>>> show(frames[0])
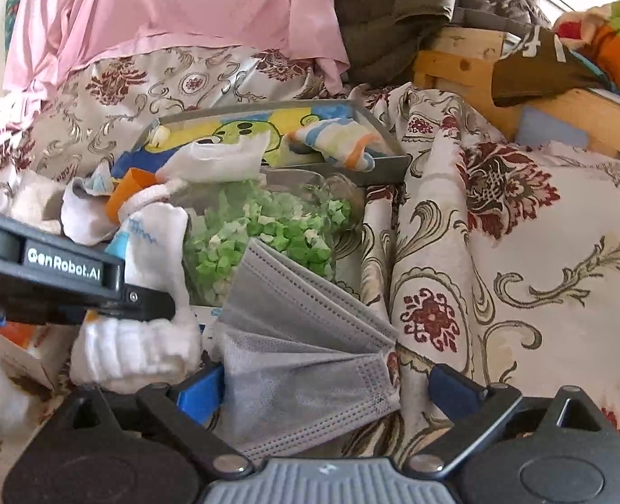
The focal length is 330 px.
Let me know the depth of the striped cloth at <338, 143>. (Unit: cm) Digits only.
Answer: 32.5
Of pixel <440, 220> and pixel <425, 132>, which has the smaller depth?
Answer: pixel <440, 220>
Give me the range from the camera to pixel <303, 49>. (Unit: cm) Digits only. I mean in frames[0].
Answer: 67.3
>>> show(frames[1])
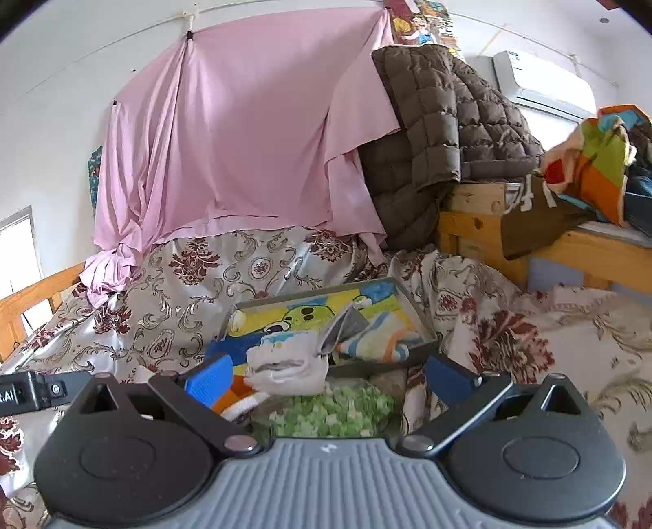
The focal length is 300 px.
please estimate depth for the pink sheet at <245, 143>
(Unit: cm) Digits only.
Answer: 101.0
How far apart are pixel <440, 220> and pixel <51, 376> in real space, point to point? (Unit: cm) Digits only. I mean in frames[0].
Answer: 29.0
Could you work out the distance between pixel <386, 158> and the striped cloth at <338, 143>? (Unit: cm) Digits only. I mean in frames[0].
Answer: 5.9
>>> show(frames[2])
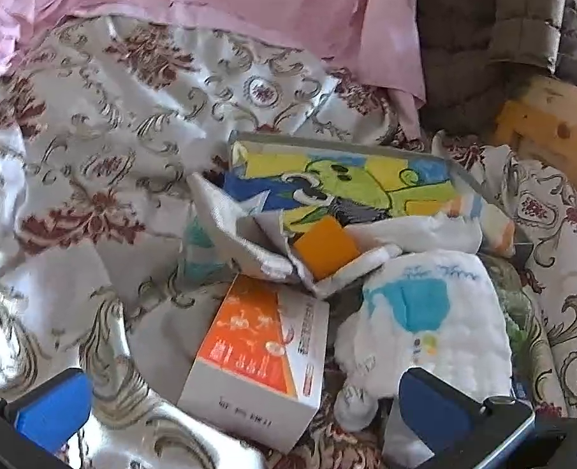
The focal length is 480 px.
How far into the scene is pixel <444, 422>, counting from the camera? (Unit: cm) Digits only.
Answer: 10.9
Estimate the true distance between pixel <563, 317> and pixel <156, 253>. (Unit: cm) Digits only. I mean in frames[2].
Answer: 37.5
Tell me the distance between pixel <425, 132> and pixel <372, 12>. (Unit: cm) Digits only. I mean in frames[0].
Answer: 48.4
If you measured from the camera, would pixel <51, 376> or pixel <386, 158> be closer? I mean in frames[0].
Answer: pixel <51, 376>
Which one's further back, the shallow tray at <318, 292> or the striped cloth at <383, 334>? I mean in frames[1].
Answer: shallow tray
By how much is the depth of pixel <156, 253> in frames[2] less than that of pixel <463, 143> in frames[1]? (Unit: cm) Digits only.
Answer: 29.6
